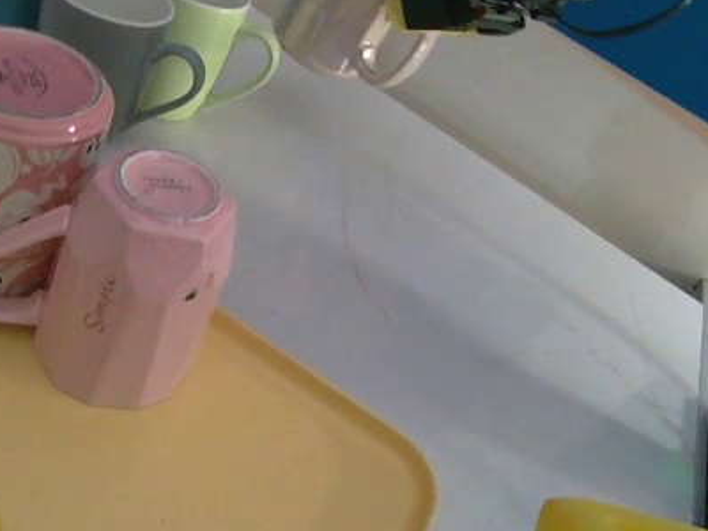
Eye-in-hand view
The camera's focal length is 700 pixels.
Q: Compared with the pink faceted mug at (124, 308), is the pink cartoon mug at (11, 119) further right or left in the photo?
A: Left.
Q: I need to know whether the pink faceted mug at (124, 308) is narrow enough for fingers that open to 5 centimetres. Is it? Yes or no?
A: No.
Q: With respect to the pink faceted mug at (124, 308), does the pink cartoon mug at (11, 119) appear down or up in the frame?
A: Up.
